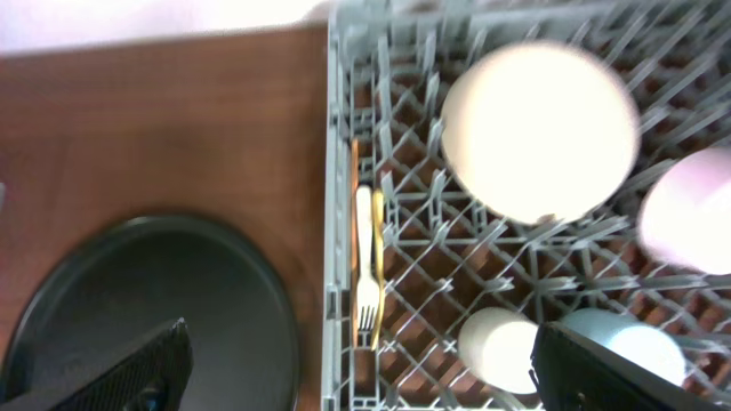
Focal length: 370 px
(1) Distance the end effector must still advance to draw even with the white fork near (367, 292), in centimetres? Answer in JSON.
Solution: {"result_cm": 25}
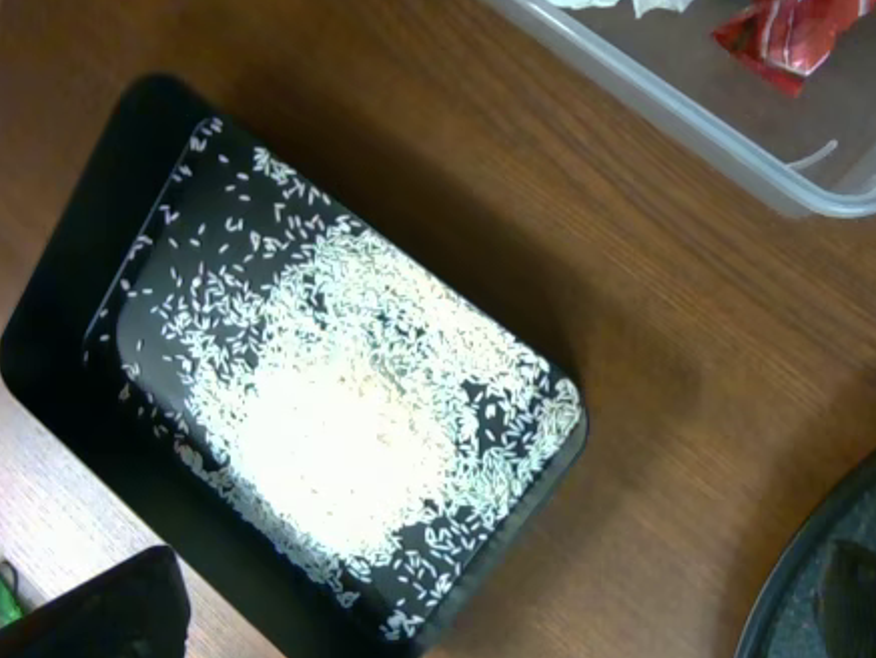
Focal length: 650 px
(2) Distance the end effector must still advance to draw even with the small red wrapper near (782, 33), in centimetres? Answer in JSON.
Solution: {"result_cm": 19}
